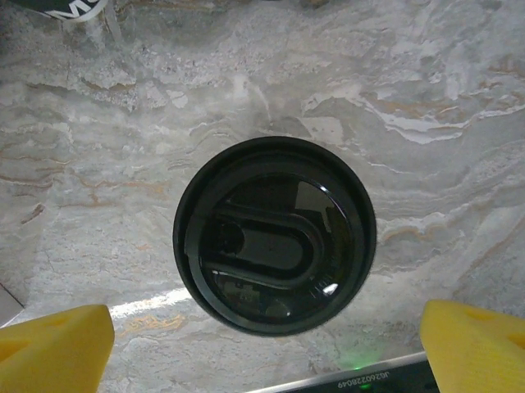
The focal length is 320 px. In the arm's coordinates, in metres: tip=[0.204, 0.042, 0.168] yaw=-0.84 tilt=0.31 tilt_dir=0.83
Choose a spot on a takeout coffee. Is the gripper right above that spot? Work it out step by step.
Takeout coffee: pixel (274, 235)
Going straight down, the gripper lands at: (269, 273)
Error right in the image: about 0.003 m
Error up in the image: about 0.016 m
Image right, in the arm's axes = (cos(yaw), sin(yaw)) = (cos(-0.84), sin(-0.84)) = (0.667, -0.745)
Image up, in the arm's axes = (-sin(yaw), cos(yaw)) = (0.745, 0.667)
Move = error right * image right + error up * image up = 0.003 * (0.667, -0.745) + 0.016 * (0.745, 0.667) = (0.014, 0.008) m
Goal = tip + move = (0.204, 0.042) + (0.014, 0.008) = (0.218, 0.050) m
Length of the move = sqrt(0.014^2 + 0.008^2) = 0.016 m
Lined up (within 0.02 m)? 0.016 < 0.02, so yes
